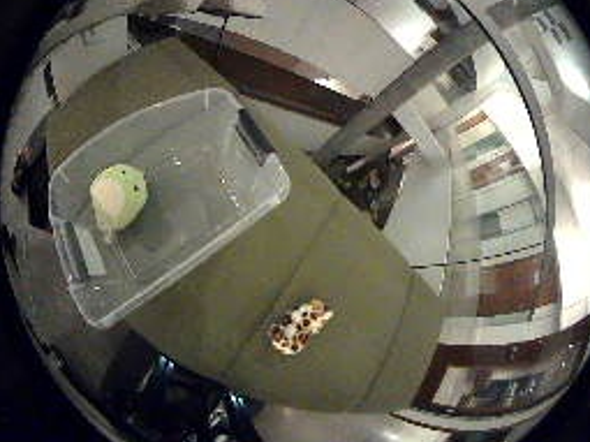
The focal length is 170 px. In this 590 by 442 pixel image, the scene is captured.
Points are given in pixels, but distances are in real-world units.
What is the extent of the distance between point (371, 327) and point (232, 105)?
827mm

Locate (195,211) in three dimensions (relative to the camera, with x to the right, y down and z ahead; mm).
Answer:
(-256, -18, 416)

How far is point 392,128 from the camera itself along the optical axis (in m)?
5.189

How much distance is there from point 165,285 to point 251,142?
0.308 m

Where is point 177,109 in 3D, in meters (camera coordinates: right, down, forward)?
(-0.272, -0.234, 0.293)

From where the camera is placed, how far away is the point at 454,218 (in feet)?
7.906

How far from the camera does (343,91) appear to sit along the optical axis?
161.09 inches

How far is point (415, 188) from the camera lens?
3.892 m

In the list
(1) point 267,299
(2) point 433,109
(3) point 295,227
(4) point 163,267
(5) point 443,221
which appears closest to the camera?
(4) point 163,267

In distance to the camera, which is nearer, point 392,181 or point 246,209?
point 246,209

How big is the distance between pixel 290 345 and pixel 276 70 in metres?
5.123

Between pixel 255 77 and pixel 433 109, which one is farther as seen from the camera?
pixel 433 109

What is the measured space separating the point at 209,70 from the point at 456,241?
3.559 meters

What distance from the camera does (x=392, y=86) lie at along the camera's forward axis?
3113 millimetres

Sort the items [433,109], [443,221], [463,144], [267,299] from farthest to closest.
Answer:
1. [433,109]
2. [463,144]
3. [443,221]
4. [267,299]

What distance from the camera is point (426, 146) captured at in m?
3.862

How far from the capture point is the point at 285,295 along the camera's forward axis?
480 millimetres

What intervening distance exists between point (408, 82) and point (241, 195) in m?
4.772

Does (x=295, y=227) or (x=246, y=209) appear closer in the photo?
(x=246, y=209)

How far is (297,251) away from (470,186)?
4.402 m

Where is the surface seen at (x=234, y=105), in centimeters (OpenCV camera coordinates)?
(-13.7, -24.4, 31.5)

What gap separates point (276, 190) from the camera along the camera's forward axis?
357 mm

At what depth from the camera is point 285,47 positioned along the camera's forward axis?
2.553m
